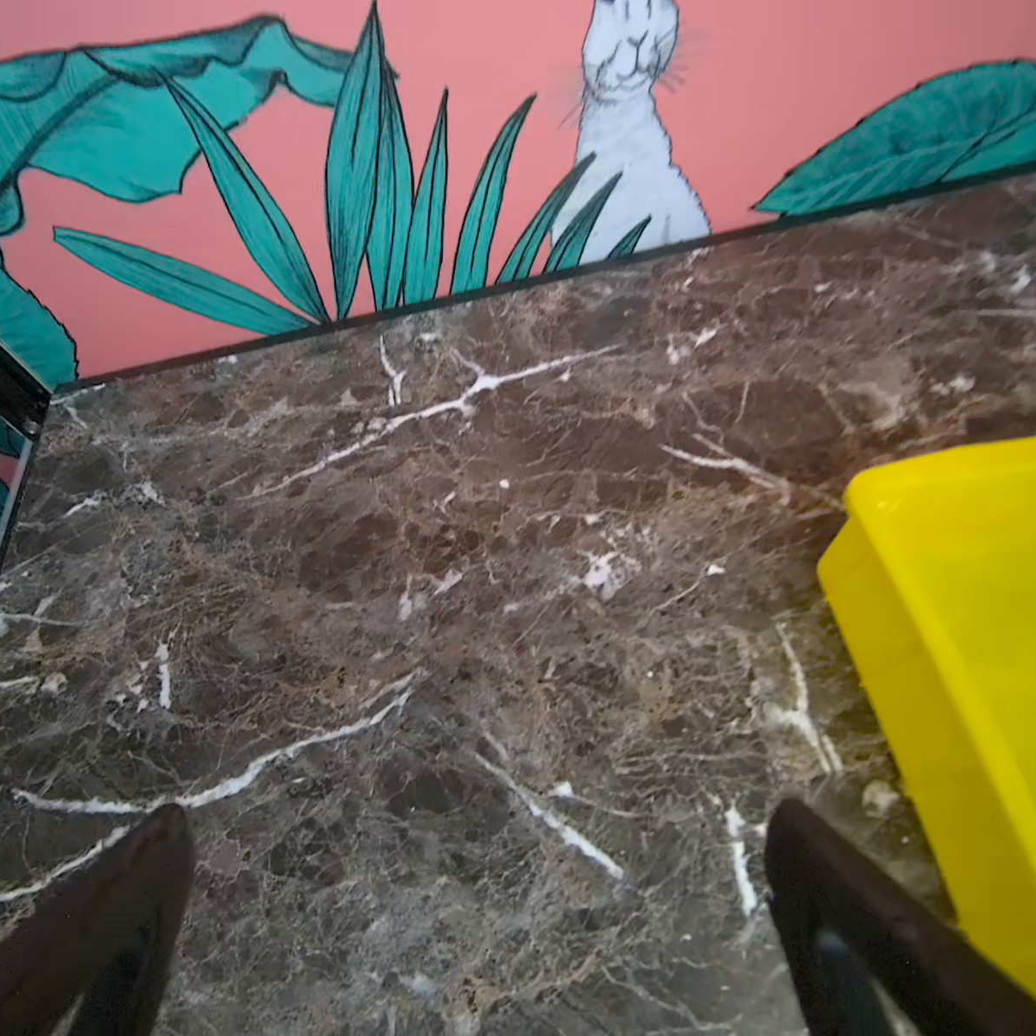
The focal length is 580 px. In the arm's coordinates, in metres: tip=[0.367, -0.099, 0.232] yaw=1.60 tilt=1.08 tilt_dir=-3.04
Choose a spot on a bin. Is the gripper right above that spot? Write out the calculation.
Bin: at (963, 683)
Where the gripper would land: (537, 905)
Offset right in the picture ~ 0.167 m
Offset up in the picture ~ 0.059 m
Picture right, in the arm's axes = (cos(yaw), sin(yaw)) = (cos(1.60), sin(1.60)) = (-0.029, 1.000)
Picture up, in the arm's axes = (-sin(yaw), cos(yaw)) = (-1.000, -0.029)
Move = offset right * picture right + offset up * picture up = 0.167 * (-0.029, 1.000) + 0.059 * (-1.000, -0.029) = (-0.064, 0.165) m
New position = tip + move = (0.367, -0.099) + (-0.064, 0.165) = (0.303, 0.066) m
Distance to move = sqrt((-0.064)**2 + 0.165**2) = 0.177 m
Lined up (within 0.02 m)? 0.177 >= 0.02, so no
